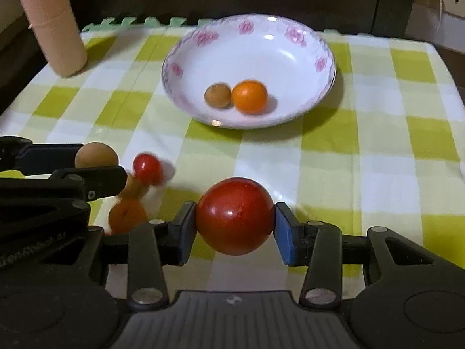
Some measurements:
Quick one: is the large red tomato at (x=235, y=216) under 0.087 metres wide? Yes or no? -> yes
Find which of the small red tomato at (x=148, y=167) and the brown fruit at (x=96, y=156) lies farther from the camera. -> the small red tomato
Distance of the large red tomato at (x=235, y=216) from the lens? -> about 12.3 centimetres
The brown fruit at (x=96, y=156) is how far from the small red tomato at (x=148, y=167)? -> about 7.8 centimetres
